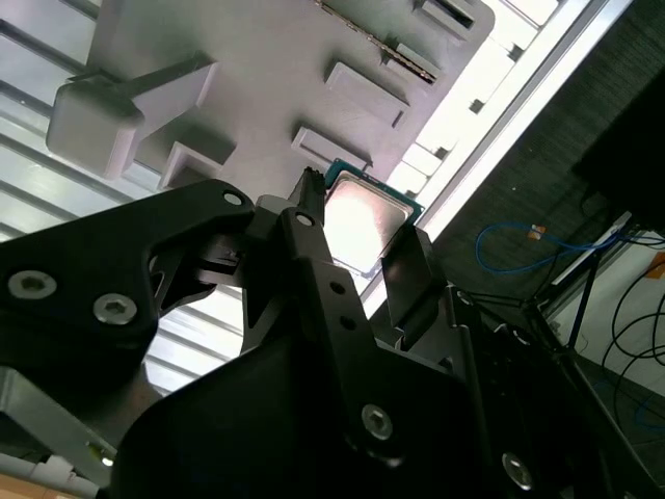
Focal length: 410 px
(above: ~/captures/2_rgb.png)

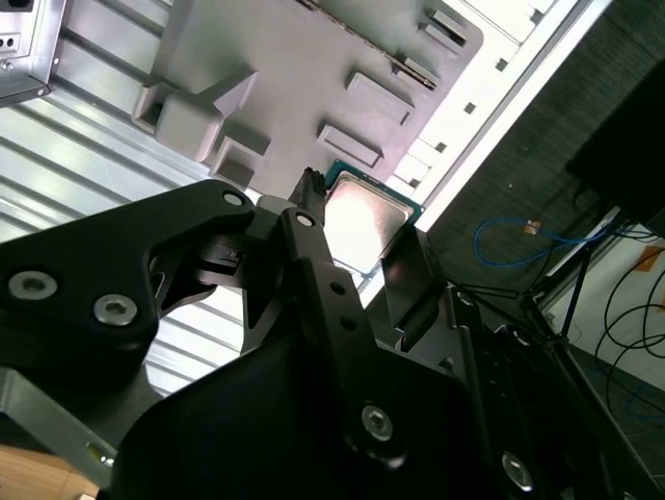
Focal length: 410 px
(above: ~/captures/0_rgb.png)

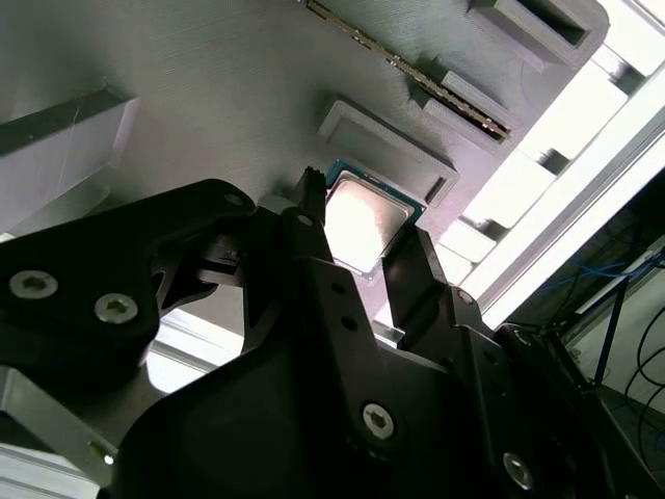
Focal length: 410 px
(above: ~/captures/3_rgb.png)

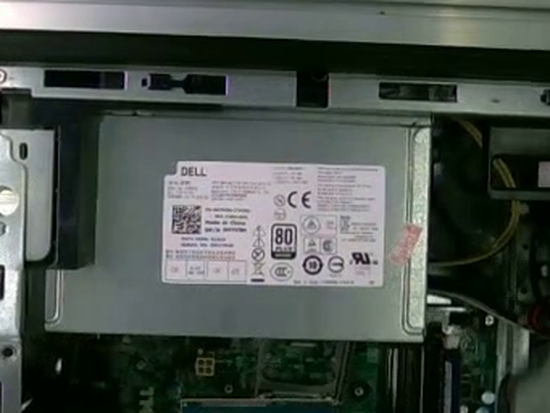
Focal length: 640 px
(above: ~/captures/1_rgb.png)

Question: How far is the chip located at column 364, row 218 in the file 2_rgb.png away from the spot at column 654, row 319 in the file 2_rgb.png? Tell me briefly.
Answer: It comes to 1.536 meters.

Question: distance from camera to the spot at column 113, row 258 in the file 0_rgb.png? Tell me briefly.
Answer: Maybe 0.075 meters.

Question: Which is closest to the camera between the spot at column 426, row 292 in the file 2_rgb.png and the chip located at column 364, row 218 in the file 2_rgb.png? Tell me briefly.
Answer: The spot at column 426, row 292 in the file 2_rgb.png is the nearer one.

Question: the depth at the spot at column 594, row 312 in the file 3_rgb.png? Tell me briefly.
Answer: I'd say 1.127 meters.

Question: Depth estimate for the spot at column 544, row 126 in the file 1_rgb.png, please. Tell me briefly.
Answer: Maybe 0.233 meters.

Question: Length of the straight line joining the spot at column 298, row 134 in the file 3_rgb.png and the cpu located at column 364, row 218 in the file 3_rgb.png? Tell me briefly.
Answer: It's about 0.046 meters.

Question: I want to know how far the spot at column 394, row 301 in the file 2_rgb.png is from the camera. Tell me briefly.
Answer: 0.146 meters or so.

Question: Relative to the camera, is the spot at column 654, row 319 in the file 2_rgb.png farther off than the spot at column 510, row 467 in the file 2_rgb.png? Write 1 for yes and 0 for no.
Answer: 1

